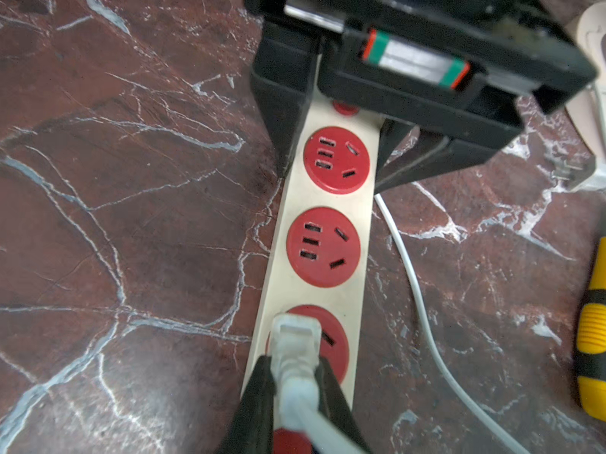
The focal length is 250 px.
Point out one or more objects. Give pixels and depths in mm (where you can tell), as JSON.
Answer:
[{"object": "white plug", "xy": [294, 333]}, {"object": "power strip", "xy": [327, 199], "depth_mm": 131}]

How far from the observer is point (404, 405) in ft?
0.496

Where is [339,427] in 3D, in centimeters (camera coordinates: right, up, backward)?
(0.9, -4.6, -6.4)

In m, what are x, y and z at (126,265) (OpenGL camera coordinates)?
(-0.092, -0.019, -0.129)

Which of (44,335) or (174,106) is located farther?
(174,106)

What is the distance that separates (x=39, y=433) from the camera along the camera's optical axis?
106mm

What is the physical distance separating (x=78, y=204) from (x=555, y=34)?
0.203m

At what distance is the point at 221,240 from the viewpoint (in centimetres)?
14.4

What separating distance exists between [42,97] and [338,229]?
0.177 metres

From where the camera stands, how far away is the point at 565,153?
0.792ft

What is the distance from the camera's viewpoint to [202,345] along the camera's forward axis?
0.130 meters

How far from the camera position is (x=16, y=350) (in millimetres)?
110

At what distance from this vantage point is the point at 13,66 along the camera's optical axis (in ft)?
0.442

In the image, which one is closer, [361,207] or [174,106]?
[361,207]

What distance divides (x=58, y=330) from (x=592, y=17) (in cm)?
49.5

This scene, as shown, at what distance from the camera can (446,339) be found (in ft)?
0.550

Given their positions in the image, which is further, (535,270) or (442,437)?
(535,270)

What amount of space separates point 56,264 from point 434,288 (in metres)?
0.217
